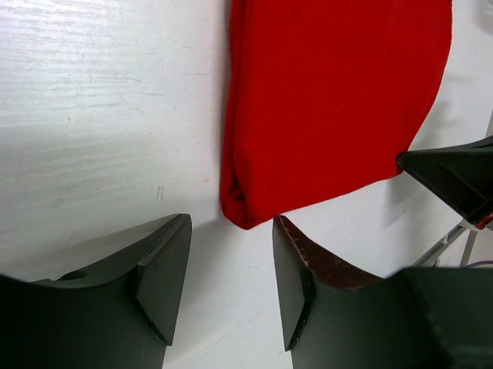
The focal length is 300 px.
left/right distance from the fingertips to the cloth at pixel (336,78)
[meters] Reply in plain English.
0.068 meters right, approximately.
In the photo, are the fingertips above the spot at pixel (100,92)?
No.
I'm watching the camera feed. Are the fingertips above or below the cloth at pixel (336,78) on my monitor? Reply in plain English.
In the photo, the fingertips are below the cloth at pixel (336,78).
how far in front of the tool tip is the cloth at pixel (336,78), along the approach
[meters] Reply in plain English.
About 0.100 meters, forward only.
